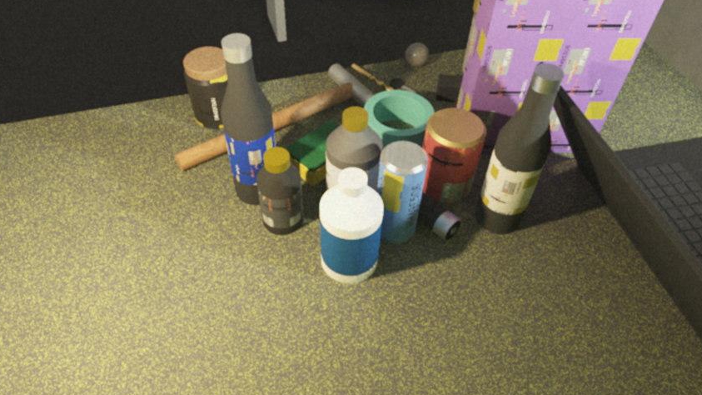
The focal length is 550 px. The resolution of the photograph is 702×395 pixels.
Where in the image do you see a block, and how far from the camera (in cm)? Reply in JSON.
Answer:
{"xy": [447, 87], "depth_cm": 87.3}

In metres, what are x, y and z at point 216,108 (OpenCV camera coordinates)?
(-0.195, -0.128, 0.801)

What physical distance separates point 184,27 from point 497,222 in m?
1.892

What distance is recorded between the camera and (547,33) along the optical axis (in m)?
0.667

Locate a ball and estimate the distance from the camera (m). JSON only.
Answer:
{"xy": [417, 54], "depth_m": 0.924}

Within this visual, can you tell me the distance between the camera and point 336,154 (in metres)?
0.654

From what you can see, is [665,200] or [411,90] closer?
[665,200]

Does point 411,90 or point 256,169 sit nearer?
point 256,169

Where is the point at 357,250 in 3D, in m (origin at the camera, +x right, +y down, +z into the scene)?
(0.007, 0.059, 0.613)

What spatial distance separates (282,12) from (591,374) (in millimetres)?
1809

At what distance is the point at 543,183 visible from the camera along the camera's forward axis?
0.779 metres

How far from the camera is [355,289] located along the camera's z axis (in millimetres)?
656

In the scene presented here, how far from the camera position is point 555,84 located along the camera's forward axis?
0.558m

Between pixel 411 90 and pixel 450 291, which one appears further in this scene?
pixel 411 90

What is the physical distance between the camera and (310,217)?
0.727 metres

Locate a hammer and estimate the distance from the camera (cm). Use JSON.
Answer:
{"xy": [286, 115], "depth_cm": 82.6}

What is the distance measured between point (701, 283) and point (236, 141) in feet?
1.602

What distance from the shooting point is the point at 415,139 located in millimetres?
777

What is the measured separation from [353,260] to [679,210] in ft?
1.476

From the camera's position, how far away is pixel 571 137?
0.710 m
